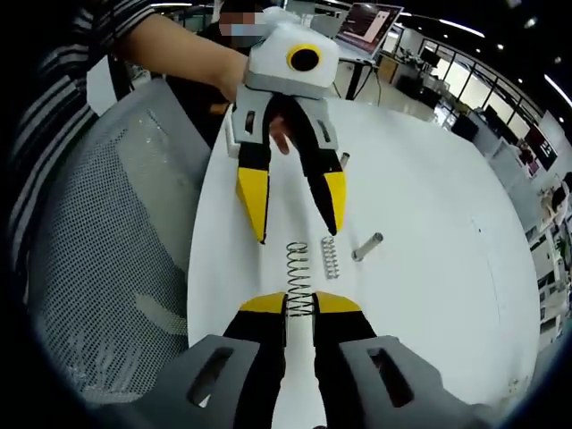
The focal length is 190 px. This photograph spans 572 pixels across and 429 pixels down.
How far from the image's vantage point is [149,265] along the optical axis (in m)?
0.173

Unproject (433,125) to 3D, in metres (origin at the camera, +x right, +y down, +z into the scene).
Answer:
(0.589, -0.365, 0.577)

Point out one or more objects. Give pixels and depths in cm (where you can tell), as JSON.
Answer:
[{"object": "mesh chair", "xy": [116, 233]}, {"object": "pin", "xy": [365, 245], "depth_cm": 20.2}, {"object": "spring", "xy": [299, 269]}]

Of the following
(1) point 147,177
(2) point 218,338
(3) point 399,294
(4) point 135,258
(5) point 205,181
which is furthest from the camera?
(5) point 205,181

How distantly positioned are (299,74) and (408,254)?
0.267 meters

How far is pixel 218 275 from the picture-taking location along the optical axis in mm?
196

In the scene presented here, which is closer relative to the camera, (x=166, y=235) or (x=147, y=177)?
(x=147, y=177)

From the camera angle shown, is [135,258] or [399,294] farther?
[399,294]

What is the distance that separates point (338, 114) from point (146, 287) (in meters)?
0.534

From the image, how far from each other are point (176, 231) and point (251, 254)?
0.112 m

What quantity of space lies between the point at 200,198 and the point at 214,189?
26mm

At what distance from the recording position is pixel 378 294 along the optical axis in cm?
20.2

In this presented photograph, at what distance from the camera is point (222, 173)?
282 millimetres

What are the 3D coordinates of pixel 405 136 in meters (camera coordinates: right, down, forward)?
(0.322, -0.218, 0.447)

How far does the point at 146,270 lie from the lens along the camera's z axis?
0.167m

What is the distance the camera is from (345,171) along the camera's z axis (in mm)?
317

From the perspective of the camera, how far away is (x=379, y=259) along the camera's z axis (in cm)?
23.0

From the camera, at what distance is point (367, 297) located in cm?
20.0
